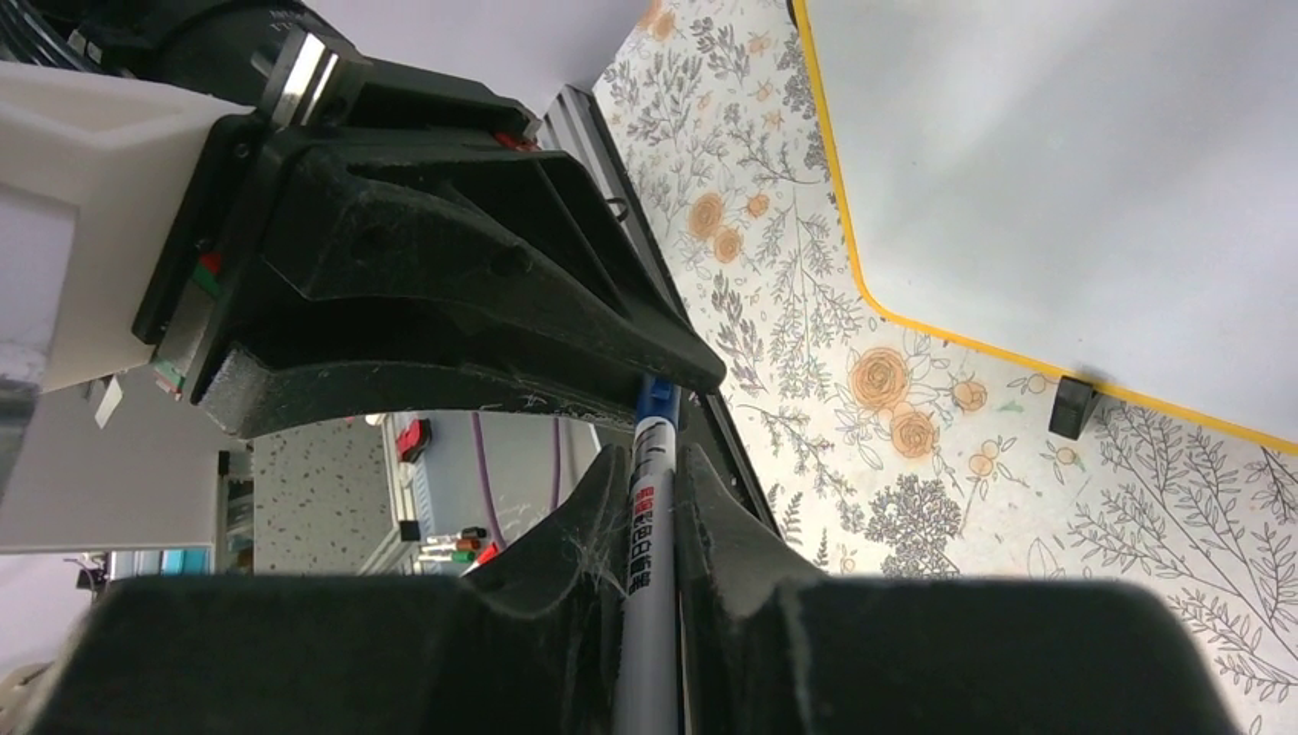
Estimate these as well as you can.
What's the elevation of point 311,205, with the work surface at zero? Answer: Its height is 0.349m.
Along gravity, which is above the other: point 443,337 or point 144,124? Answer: Point 144,124 is higher.
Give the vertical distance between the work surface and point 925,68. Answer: It's 0.138m up.
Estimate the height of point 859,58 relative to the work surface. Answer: Its height is 0.141m.
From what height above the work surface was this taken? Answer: It's 0.375m up.
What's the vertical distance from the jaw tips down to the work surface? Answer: The drop is 0.274m.
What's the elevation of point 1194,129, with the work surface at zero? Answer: It's 0.123m up.
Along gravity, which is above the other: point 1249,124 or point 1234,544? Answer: It's point 1249,124.
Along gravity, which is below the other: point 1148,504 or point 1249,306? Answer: Point 1148,504 is lower.
